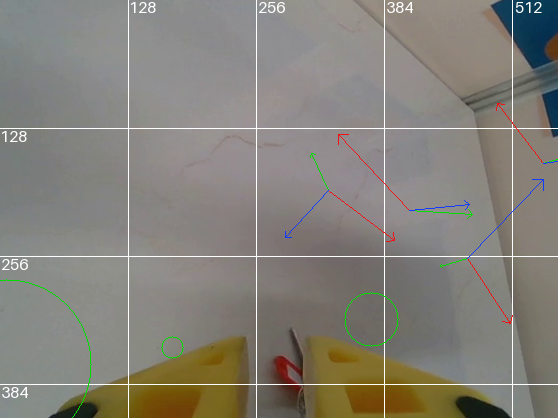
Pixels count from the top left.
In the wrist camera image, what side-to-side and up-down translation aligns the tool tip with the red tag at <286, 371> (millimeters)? Translate 10 mm to the right and 183 mm down.
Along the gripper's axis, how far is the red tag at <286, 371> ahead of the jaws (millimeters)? Estimated 162 mm.
